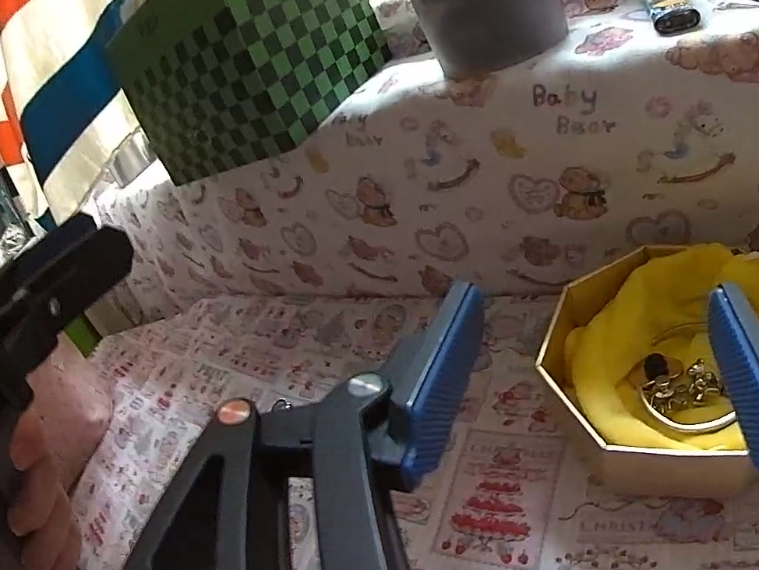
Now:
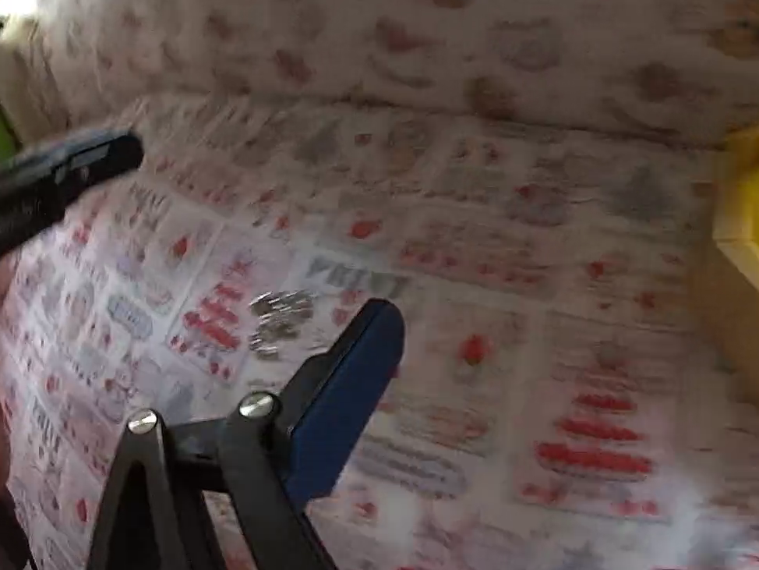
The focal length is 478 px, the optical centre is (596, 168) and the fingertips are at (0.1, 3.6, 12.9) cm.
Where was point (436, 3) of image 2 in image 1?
[377, 224]
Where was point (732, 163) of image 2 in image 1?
[563, 306]
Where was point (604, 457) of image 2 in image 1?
[496, 524]
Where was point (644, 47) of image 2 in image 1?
[517, 228]
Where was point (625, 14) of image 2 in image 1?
[493, 209]
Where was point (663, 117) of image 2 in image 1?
[557, 275]
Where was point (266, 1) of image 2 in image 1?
[275, 231]
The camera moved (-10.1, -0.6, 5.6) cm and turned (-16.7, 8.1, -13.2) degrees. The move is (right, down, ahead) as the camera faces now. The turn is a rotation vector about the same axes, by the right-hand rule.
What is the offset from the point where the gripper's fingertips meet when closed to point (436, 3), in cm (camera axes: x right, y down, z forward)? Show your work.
In image 1: (377, 224)
Lens distortion: too large to triangulate
Estimated depth ≈ 19.8 cm
Right of the camera ≈ -7.2 cm
Down from the camera ≈ -7.4 cm
From the fingertips = (right, down, depth) - fingertips = (-7.2, -7.4, 19.8) - (0.1, 3.6, 12.9) = (-7.3, -11.0, 6.9) cm
Is that point where the fingertips would close? no
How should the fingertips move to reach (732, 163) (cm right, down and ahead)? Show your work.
In image 1: (563, 306)
Lens distortion: small
Without the rotation = (563, 306) rotated by (16.7, -8.1, 13.2) degrees = (482, 147)
Shift in x = 482 - 732 = -250 px
Pixels from centre = 482 - 596 = -114 px
Depth = (focal length × move right - pixels from centre × move ahead) / shift = (478 × (-10.1) - (-114) × 5.6) / (-250) = (-4827.8 - (-638.4)) / (-250) = -4189.4 / (-250) = 16.8 cm
Right of the camera = (x - centre x) × depth / focal length = (732 - 596) × 16.8 / 478 = 4.8 cm
Down from the camera = (y - centre y) × depth / focal length = (163 - 168) × 16.8 / 478 = -0.2 cm
From the fingertips = (right, down, depth) - fingertips = (4.8, -0.2, 16.8) - (0.1, 3.6, 12.9) = (4.7, -3.8, 3.9) cm
Is that point where the fingertips would close? no
